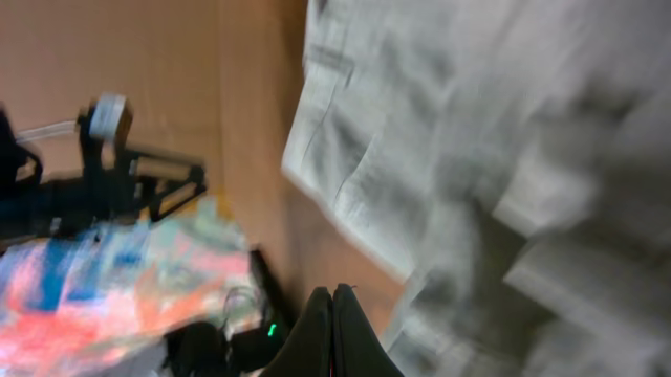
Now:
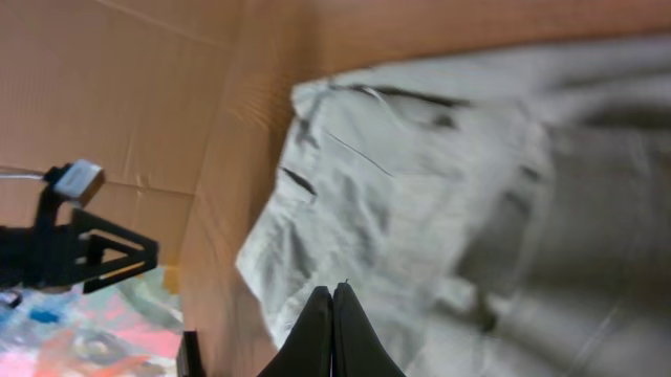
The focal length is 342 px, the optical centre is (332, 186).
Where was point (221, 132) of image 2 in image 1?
[230, 49]
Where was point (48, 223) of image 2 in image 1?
[97, 165]
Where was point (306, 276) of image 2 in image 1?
[357, 161]
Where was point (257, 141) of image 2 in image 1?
[270, 43]
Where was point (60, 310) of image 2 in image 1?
[138, 252]
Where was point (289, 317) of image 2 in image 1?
[353, 200]
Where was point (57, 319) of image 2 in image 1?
[138, 261]
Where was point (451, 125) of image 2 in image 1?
out of view
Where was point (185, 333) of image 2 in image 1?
[250, 252]
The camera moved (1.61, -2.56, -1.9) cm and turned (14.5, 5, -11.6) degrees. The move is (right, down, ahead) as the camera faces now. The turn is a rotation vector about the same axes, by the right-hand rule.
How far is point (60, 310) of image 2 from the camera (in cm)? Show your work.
In image 1: (138, 252)
Lens distortion: small
Corrected for the turn = (138, 252) rotated by (-14.5, -5, 11.6) degrees = (60, 304)
Shift in y = 304 - 310 = -6 px, too small to triangulate
Estimated depth ≈ 86.7 cm
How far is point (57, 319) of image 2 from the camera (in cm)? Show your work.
In image 1: (138, 261)
Lens distortion: small
Corrected for the turn = (138, 261) rotated by (-14.5, -5, 11.6) degrees = (56, 315)
Shift in y = 315 - 319 = -4 px, too small to triangulate
Estimated depth ≈ 87.0 cm
